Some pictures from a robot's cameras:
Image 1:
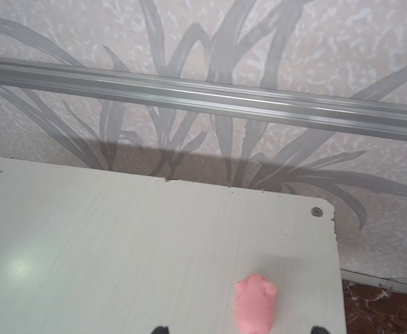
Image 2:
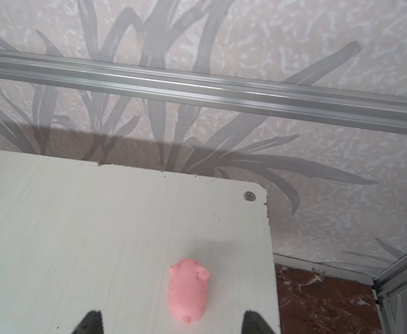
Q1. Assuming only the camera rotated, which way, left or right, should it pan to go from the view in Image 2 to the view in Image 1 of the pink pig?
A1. left

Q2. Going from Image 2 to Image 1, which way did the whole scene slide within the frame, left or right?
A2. right

